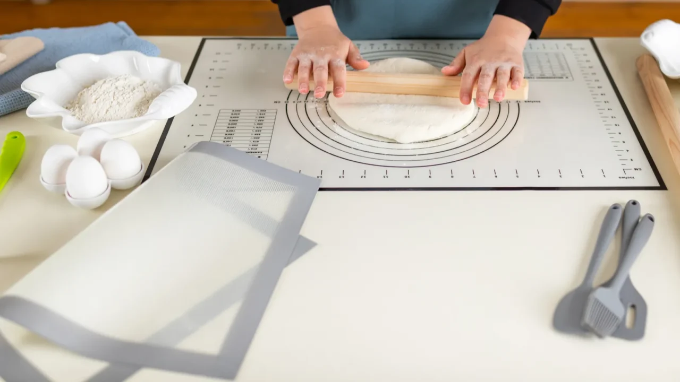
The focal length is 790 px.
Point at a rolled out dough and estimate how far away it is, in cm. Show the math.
Position in the image: (402, 108)
Endpoints: (328, 101), (474, 115)
Apparent size = sqrt((474 - 328)^2 + (115 - 101)^2) = 147 px
Real size: about 19.6 cm
Depth = focal length * real size / apparent size = 790 * 19.6 / 147 = 105.3 cm
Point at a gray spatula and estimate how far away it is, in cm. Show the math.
Position in the image: (628, 287)
Endpoints: (628, 201), (631, 340)
Apparent size = sqrt((631 - 628)^2 + (340 - 201)^2) = 139 px
Real size: about 14.8 cm
Depth = focal length * real size / apparent size = 790 * 14.8 / 139 = 84.1 cm
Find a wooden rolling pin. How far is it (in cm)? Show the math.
Position in the image: (412, 85)
Endpoints: (286, 85), (528, 91)
Apparent size = sqrt((528 - 286)^2 + (91 - 85)^2) = 242 px
Real size: about 32.9 cm
Depth = focal length * real size / apparent size = 790 * 32.9 / 242 = 107.4 cm
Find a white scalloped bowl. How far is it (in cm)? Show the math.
Position in the image: (100, 69)
Endpoints: (22, 89), (195, 89)
Apparent size = 195 - 22 = 173 px
Real size: about 23.6 cm
Depth = focal length * real size / apparent size = 790 * 23.6 / 173 = 107.8 cm
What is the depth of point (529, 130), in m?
1.052
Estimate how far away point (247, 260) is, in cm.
88.1
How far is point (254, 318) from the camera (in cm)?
83.2
